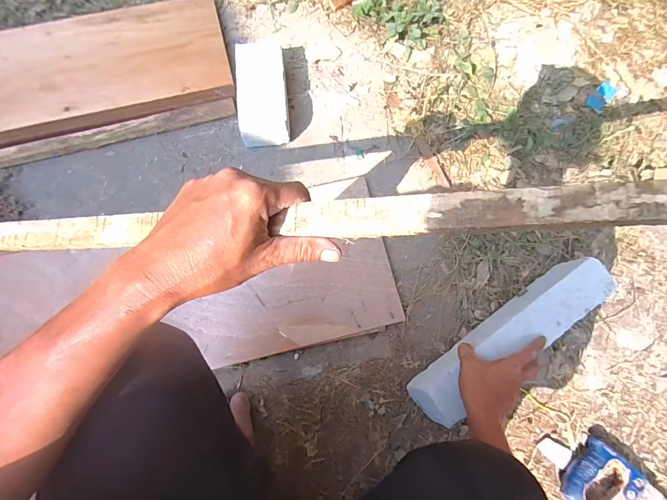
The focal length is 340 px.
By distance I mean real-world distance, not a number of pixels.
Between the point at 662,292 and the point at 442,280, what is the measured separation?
46.0cm

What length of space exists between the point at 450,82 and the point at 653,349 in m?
0.680

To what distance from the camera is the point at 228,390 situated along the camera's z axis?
619 mm

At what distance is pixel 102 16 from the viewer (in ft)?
2.624

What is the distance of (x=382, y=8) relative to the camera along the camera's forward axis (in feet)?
2.636

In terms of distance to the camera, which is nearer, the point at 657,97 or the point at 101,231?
the point at 101,231

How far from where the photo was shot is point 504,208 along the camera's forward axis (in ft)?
0.786

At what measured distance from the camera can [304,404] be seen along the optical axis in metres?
0.619

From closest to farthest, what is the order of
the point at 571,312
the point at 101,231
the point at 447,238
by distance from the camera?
the point at 101,231
the point at 571,312
the point at 447,238

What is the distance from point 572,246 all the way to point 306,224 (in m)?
0.653

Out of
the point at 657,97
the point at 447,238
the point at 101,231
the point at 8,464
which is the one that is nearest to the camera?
the point at 8,464

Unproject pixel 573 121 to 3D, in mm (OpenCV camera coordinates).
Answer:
(532, -285, 754)

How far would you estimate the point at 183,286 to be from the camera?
23.6 cm

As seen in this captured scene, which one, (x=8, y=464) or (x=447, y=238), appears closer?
(x=8, y=464)

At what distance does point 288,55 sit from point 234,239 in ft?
2.316

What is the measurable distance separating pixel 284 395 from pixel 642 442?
2.172 ft

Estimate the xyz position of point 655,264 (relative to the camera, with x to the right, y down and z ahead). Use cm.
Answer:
(66.2, 2.9, 69.9)

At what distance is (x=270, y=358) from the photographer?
0.634m

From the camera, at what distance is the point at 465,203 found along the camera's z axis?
0.247 metres

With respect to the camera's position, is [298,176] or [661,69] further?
[661,69]

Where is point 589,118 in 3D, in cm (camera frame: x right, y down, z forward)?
(56.8, -29.0, 75.4)

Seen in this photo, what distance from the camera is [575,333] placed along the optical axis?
65.2cm

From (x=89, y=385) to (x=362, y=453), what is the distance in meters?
0.504
